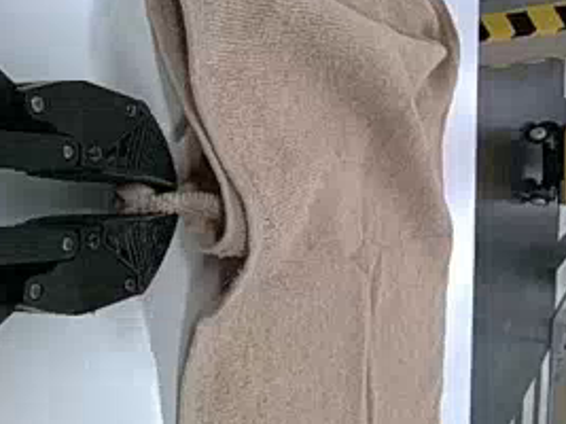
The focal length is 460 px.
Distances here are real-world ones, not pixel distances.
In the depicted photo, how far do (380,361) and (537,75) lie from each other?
5.038 m

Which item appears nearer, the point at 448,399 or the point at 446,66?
the point at 446,66

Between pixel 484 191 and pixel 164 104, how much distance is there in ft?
11.274

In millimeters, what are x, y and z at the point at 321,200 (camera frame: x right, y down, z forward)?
(24, -7, 283)

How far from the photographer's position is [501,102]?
11.583ft

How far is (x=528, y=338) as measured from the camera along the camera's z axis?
4.795m

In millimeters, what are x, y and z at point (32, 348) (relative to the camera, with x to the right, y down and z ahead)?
(-97, 53, 191)

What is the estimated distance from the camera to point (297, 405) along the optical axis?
0.970 feet

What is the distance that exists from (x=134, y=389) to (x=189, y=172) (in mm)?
105

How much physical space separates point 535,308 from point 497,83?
2.900 m

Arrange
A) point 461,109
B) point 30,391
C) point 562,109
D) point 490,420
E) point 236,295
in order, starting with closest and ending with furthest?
1. point 30,391
2. point 236,295
3. point 461,109
4. point 490,420
5. point 562,109

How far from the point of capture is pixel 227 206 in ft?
0.736

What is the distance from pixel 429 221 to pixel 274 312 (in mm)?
170

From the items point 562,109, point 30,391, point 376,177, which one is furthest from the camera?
point 562,109

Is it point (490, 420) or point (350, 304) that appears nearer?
point (350, 304)

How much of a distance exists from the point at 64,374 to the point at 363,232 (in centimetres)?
20.8

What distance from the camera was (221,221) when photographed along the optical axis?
230mm

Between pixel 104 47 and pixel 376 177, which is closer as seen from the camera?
pixel 104 47

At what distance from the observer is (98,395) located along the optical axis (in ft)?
0.692

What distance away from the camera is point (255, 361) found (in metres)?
0.267

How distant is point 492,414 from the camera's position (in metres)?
3.835

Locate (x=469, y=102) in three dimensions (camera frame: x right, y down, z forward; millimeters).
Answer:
(215, -126, 506)

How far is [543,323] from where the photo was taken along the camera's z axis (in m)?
5.392
